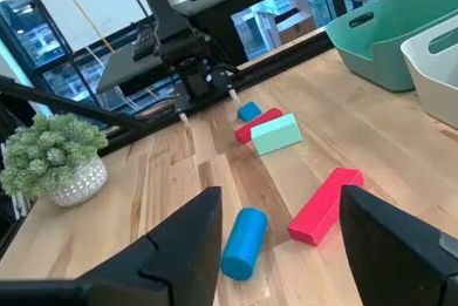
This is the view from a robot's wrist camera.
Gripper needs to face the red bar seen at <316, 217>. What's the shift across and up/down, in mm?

Move the gripper 49 millimeters right and 133 millimeters down.

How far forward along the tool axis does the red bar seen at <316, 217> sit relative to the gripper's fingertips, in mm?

200 millimeters or so.

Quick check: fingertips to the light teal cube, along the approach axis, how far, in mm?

About 373 millimeters.

